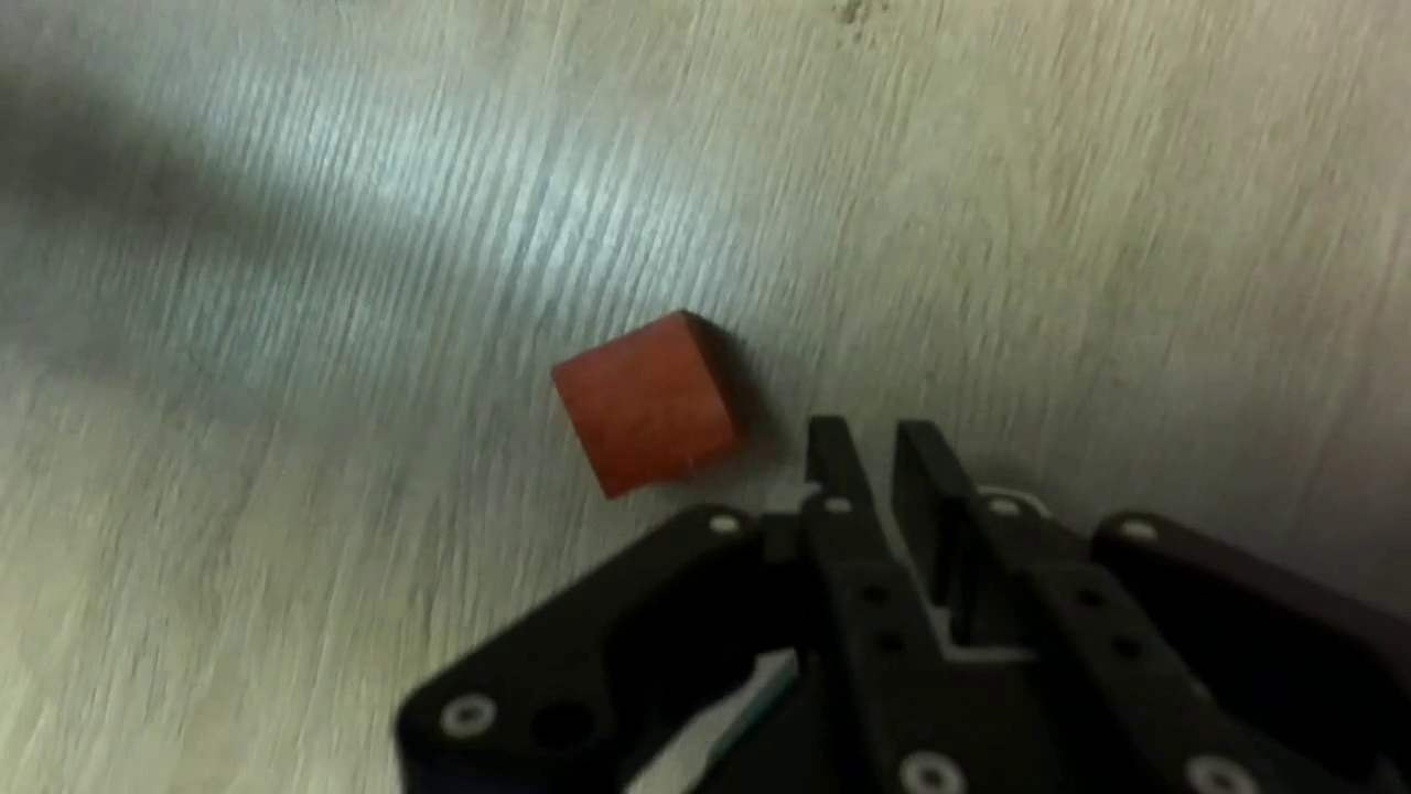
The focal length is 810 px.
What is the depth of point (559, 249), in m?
0.244
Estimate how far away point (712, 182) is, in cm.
23.9
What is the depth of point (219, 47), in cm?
25.3
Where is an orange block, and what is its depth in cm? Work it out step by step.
Pixel: (639, 387)
Opposite edges: (579, 438), (720, 377)
Span in pixels = sqrt((720 - 579)**2 + (438 - 377)**2) = 154 px
Physical span ~ 3.9 cm
Depth = focal length * physical span / span in pixels = 810 * 3.9 / 154 = 20.5 cm
